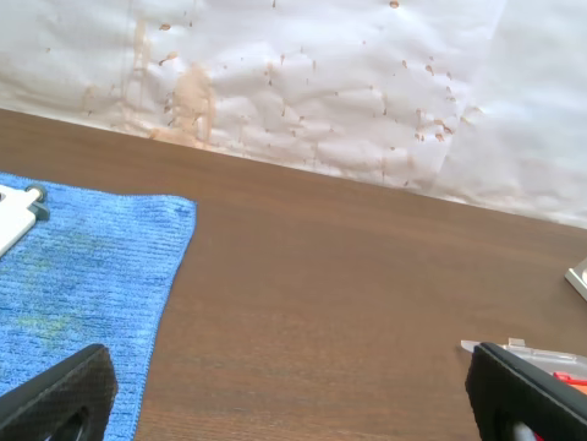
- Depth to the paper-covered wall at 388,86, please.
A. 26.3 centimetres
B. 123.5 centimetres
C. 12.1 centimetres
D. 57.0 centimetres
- D
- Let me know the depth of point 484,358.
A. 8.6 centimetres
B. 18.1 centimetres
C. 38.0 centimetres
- A
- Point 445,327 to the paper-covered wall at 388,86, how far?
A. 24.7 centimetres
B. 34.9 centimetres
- B
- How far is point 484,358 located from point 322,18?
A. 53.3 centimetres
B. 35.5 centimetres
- A
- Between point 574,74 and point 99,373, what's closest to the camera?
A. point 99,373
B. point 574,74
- A
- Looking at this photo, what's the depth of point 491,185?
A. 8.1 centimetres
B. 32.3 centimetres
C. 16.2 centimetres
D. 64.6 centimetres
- D
